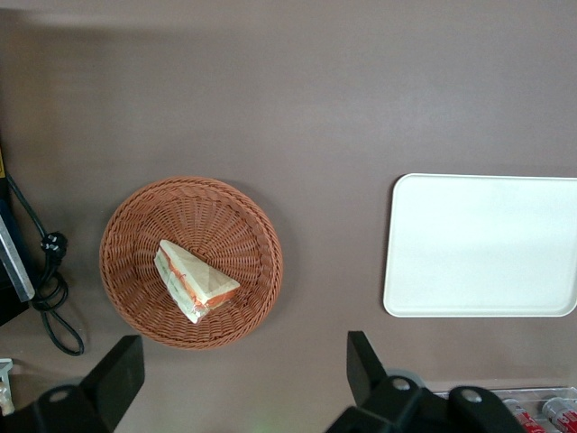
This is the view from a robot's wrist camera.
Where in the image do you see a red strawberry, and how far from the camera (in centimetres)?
I don't see any red strawberry in this image.

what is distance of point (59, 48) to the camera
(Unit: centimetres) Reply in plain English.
From where the picture was taken, point (59, 48) is about 54.4 centimetres away.

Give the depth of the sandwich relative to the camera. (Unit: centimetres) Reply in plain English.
The distance from the camera to the sandwich is 51.9 centimetres.

